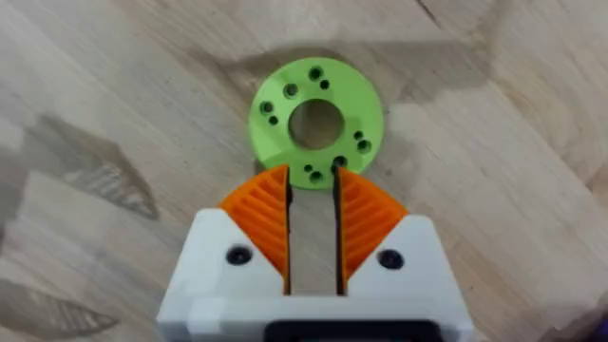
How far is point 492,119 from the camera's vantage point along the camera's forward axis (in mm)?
253

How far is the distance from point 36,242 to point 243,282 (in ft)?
0.757

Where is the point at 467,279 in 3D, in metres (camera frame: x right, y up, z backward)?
(0.132, -0.094, -0.287)

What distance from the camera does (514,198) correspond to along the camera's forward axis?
27.0 cm

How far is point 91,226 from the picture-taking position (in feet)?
0.859

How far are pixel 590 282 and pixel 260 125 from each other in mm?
304

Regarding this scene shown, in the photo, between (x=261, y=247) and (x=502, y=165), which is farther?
(x=502, y=165)

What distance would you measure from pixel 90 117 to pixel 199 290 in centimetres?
18.0

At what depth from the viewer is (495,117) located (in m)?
0.252

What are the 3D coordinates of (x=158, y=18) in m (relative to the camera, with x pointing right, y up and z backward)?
(-0.098, 0.096, -0.226)

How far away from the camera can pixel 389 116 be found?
24.9 cm

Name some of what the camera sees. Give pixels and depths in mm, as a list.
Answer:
- green disc [315,121]: 245 mm

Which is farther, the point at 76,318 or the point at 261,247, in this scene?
the point at 76,318

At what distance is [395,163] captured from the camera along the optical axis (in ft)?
0.847

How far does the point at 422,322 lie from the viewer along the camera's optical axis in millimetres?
105

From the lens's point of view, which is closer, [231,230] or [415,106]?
[231,230]

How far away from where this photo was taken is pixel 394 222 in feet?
0.498

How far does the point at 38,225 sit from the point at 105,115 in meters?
0.103
